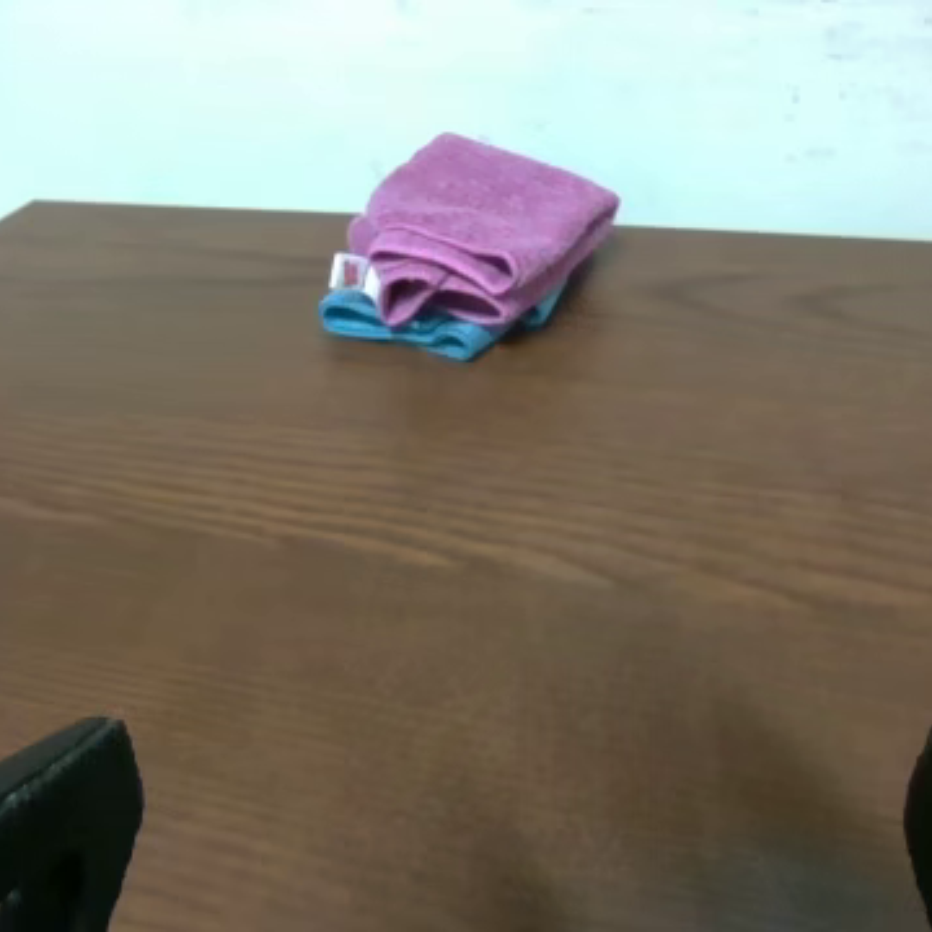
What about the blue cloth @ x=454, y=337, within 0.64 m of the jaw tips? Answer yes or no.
Yes
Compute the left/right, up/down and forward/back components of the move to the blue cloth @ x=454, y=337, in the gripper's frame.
0.034 m to the left, 0.067 m down, 0.375 m forward
